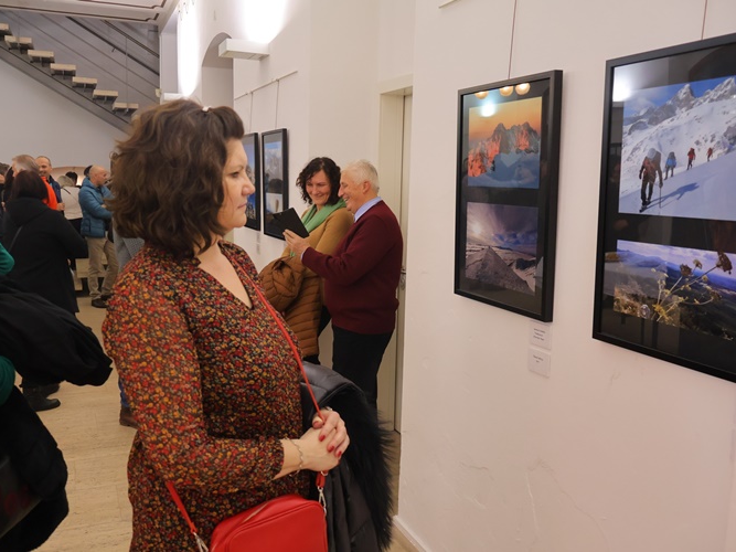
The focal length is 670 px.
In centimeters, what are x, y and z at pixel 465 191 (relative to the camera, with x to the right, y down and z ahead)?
(36, -32, 252)

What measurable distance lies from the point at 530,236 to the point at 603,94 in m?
0.49

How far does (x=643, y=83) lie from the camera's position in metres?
1.71

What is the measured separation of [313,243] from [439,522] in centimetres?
179

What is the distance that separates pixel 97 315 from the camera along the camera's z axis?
8.20 metres

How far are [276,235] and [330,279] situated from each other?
6.36ft

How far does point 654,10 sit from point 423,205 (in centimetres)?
131

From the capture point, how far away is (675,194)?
1628 mm

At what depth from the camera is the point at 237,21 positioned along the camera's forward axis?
19.8 ft

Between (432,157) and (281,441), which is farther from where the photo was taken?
(432,157)

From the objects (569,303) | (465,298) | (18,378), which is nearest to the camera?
(569,303)

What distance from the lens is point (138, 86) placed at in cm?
1233

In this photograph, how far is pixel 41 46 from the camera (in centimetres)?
1179

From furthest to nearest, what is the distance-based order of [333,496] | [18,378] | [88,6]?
1. [88,6]
2. [18,378]
3. [333,496]

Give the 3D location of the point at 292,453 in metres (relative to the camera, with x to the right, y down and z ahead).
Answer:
(-0.16, 0.37, 1.39)

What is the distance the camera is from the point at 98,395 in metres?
5.44

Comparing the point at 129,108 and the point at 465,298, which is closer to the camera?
the point at 465,298

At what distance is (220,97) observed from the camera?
26.3 feet

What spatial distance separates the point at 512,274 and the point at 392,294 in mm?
1426

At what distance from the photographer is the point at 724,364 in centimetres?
155

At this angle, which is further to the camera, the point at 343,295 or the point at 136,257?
the point at 343,295

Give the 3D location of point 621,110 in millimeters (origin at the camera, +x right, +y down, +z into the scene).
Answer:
(667, -434, 1781)

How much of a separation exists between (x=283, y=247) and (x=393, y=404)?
1.54 m
